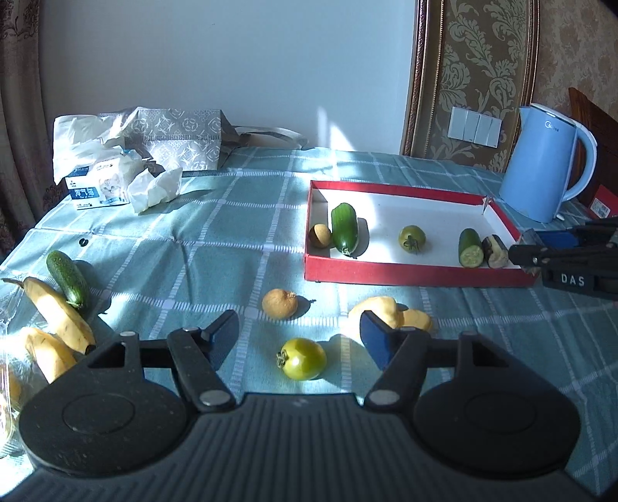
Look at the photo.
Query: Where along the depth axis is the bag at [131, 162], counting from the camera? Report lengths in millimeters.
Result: I'd say 425 millimeters.
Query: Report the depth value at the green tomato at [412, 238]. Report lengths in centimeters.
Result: 32.0 centimeters from the camera.
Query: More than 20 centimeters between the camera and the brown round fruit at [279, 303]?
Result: Yes.
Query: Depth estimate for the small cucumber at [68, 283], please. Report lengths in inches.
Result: Around 9.4 inches.
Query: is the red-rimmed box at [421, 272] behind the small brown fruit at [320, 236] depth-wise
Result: No.
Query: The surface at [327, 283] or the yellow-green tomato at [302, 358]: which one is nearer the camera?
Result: The nearer one is the yellow-green tomato at [302, 358].
